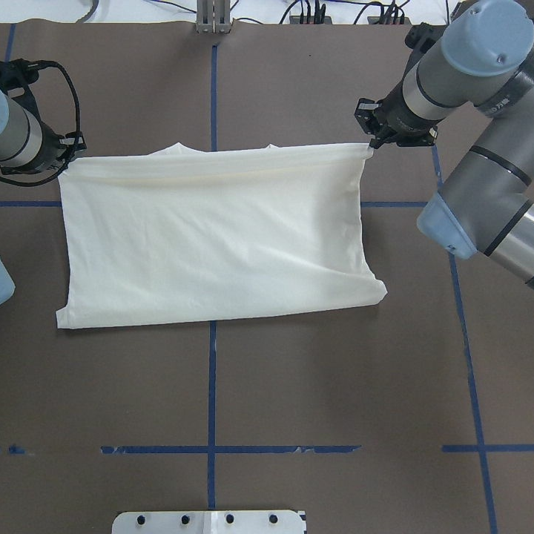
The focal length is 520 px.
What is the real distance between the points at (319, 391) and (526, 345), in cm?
34.1
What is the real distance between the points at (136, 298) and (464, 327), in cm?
52.1
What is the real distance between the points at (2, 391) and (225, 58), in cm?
72.2
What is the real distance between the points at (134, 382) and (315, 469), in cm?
29.5
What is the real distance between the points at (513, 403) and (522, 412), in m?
0.018
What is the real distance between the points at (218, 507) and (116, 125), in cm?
66.8
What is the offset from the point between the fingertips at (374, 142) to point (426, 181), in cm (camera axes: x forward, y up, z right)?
8.1, -5.0, 11.5
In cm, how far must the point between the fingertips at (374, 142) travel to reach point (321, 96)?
19.3
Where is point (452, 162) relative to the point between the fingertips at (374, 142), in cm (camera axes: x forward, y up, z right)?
9.6, -1.4, 16.8
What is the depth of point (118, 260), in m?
0.833
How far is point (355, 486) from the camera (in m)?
0.740
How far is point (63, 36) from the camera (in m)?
1.026
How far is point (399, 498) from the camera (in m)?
0.735
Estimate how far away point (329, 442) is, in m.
0.762
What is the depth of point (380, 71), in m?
1.005
